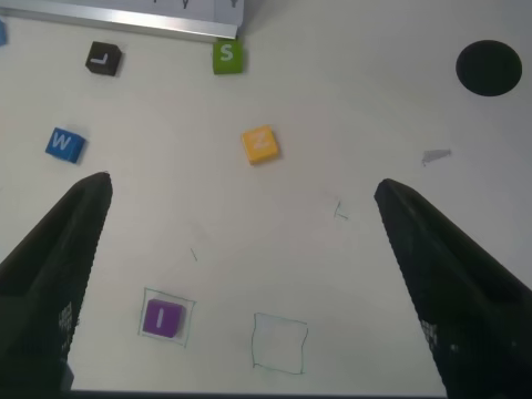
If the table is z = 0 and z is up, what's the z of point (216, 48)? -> Relative to the table, the height of point (216, 48) is 1.8 centimeters.
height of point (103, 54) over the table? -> Measured up from the table, point (103, 54) is at 1.7 centimeters.
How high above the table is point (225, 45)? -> Relative to the table, the height of point (225, 45) is 1.9 centimeters.
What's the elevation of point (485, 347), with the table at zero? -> Relative to the table, the height of point (485, 347) is 27.2 centimeters.
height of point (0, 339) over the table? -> Point (0, 339) is 28.8 centimeters above the table.
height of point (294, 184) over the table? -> Point (294, 184) is 0.0 centimeters above the table.
